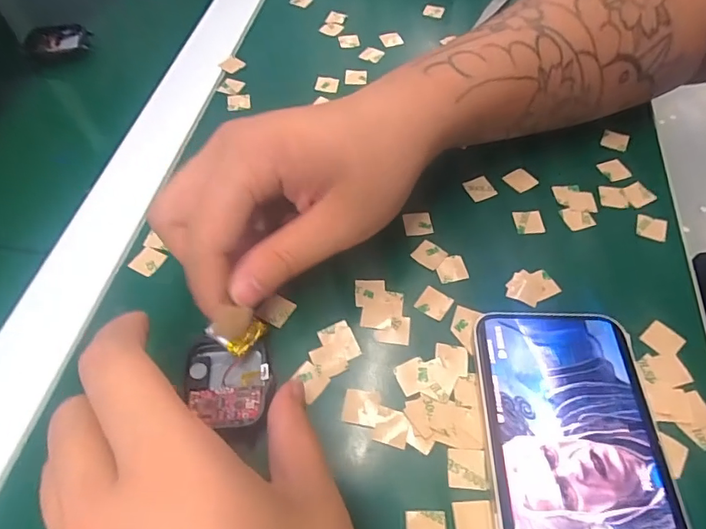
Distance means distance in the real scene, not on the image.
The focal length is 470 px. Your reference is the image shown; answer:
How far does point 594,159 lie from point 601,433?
0.569 ft

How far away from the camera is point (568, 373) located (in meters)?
0.209

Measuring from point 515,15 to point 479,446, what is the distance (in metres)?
0.218

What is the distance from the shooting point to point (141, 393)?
0.142 meters

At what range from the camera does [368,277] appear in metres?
0.246

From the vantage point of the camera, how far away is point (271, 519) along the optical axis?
0.133 metres

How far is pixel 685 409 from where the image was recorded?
207mm

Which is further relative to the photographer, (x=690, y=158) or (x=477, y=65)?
(x=690, y=158)

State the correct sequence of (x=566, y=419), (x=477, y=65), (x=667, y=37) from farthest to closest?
(x=667, y=37) > (x=477, y=65) > (x=566, y=419)

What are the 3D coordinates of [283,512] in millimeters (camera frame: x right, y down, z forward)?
(-20, 72, 138)

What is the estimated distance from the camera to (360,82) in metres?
0.338

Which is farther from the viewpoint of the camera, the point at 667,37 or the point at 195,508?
the point at 667,37

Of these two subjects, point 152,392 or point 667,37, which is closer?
point 152,392

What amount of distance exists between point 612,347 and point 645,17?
181 millimetres

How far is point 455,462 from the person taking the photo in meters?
0.196

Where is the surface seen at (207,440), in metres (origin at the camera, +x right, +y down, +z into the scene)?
(-0.043, 0.052, 0.140)

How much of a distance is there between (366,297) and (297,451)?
0.089m

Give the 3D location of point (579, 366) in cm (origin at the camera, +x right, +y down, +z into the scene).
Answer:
(10.1, 4.5, 21.1)

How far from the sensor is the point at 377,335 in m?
0.228

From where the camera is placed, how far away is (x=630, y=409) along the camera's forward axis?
7.88 inches

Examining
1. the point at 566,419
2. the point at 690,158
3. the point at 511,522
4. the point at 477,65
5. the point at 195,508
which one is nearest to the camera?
the point at 195,508

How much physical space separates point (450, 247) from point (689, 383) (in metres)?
0.125

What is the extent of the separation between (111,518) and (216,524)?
0.028 metres
